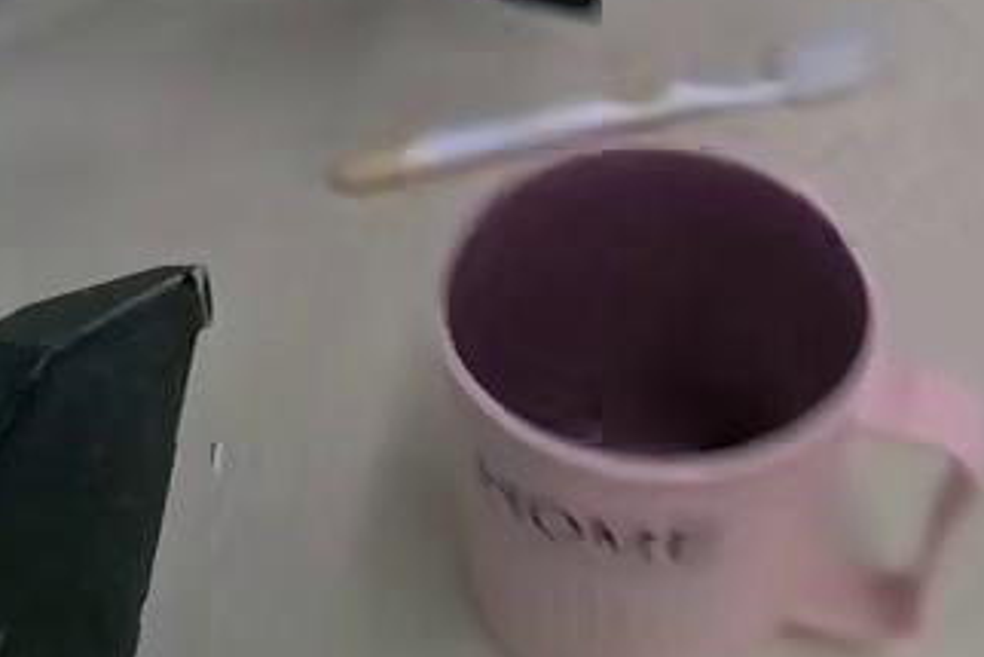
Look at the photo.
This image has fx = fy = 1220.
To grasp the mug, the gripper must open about 0.09 m.
